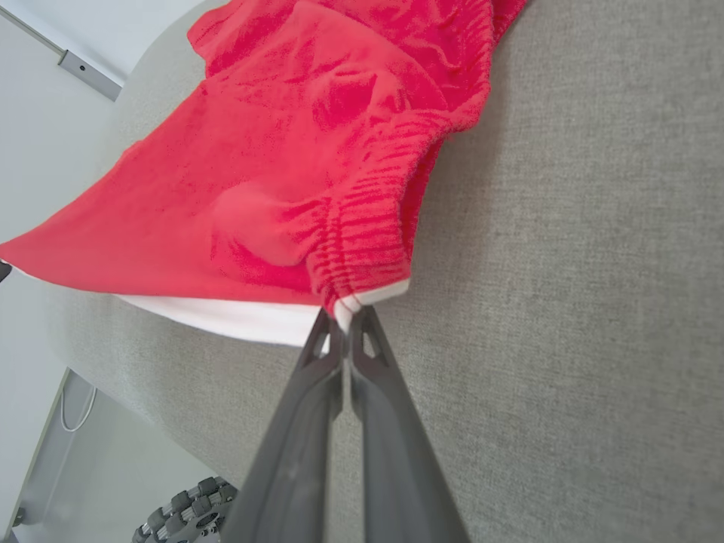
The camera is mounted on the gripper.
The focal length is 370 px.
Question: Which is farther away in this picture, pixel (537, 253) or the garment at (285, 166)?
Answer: the garment at (285, 166)

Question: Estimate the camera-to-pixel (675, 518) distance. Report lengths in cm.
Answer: 8.8cm

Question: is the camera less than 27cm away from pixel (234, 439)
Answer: yes

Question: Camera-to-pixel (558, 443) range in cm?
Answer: 10.5cm

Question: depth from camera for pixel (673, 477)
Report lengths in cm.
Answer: 9.0cm

